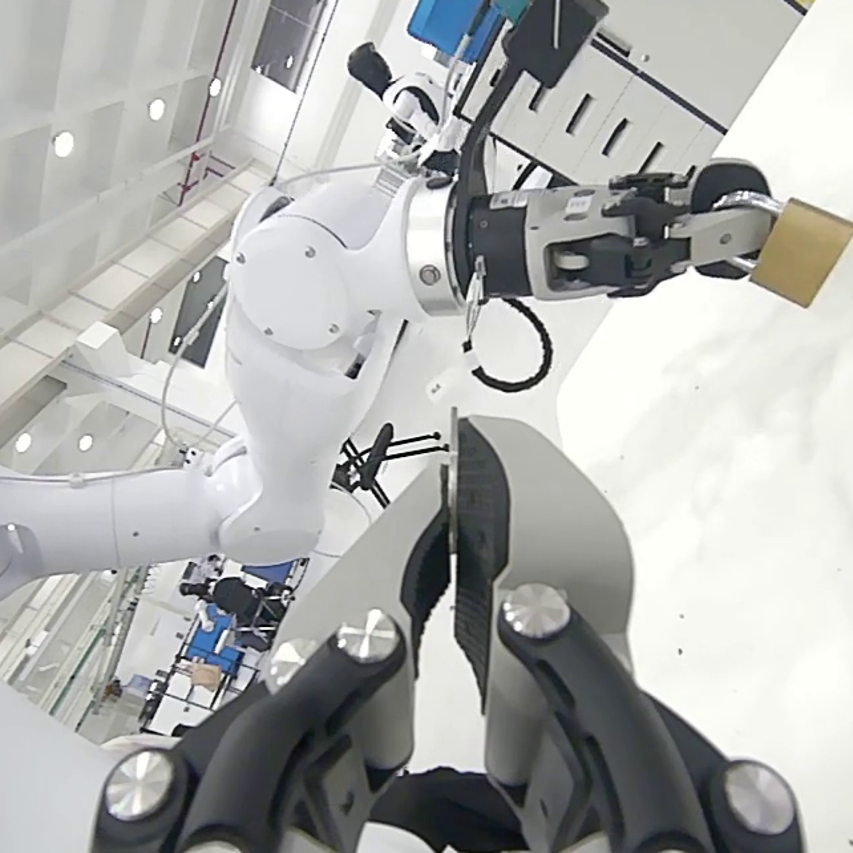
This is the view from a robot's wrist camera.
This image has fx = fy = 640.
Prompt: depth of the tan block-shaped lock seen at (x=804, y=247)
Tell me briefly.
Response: It's roughly 29.5cm from the lens.

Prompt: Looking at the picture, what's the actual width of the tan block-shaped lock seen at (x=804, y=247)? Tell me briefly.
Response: Around 3.3cm across.

